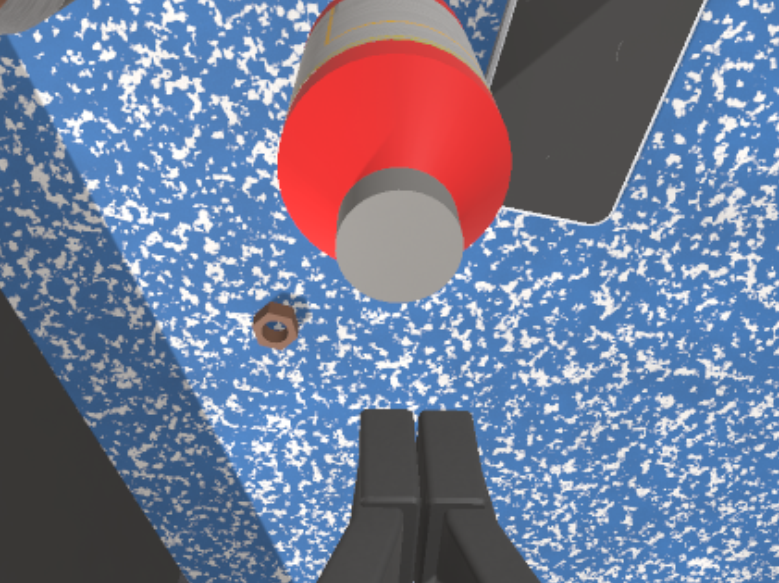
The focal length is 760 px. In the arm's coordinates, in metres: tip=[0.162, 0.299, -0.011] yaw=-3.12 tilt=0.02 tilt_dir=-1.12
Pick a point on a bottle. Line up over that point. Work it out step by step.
Bottle: at (393, 141)
Where the gripper would land: (397, 250)
Offset right in the image ≈ -0.002 m
Offset up in the image ≈ 0.018 m
Image right, in the arm's axes = (cos(yaw), sin(yaw)) = (cos(-3.12), sin(-3.12)) = (-1.000, -0.022)
Image up, in the arm's axes = (-sin(yaw), cos(yaw)) = (0.022, -1.000)
Move = offset right × image right + offset up × image up = -0.002 × (-1.000, -0.022) + 0.018 × (0.022, -1.000) = (0.002, -0.018) m
Goal = tip + move = (0.162, 0.299) + (0.002, -0.018) = (0.164, 0.281) m
Distance to move = √(0.002² + (-0.018)²) = 0.018 m
Lined up before moving (within 0.02 m)? 0.018 < 0.02, so yes
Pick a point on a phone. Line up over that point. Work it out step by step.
Phone: at (585, 84)
Where the gripper would land: (397, 250)
Offset right in the image ≈ 0.077 m
Offset up in the image ≈ -0.001 m
Image right, in the arm's axes = (cos(yaw), sin(yaw)) = (cos(-3.12), sin(-3.12)) = (-1.000, -0.022)
Image up, in the arm's axes = (-sin(yaw), cos(yaw)) = (0.022, -1.000)
Move = offset right × image right + offset up × image up = 0.077 × (-1.000, -0.022) + (-0.001) × (0.022, -1.000) = (-0.077, -0.001) m
Goal = tip + move = (0.162, 0.299) + (-0.077, -0.001) = (0.085, 0.298) m
Distance to move = √((-0.077)² + (-0.001)²) = 0.077 m
Lined up before moving (within 0.02 m)? 0.077 ≥ 0.02, so no
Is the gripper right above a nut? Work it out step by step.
Nut: at (274, 335)
Where the gripper would land: (397, 250)
Offset right in the image ≈ -0.048 m
Offset up in the image ≈ -0.127 m
Image right, in the arm's axes = (cos(yaw), sin(yaw)) = (cos(-3.12), sin(-3.12)) = (-1.000, -0.022)
Image up, in the arm's axes = (-sin(yaw), cos(yaw)) = (0.022, -1.000)
Move = offset right × image right + offset up × image up = -0.048 × (-1.000, -0.022) + (-0.127) × (0.022, -1.000) = (0.045, 0.128) m
Goal = tip + move = (0.162, 0.299) + (0.045, 0.128) = (0.207, 0.427) m
Distance to move = √(0.045² + 0.128²) = 0.136 m
Lined up (within 0.02 m)? 0.136 ≥ 0.02, so no
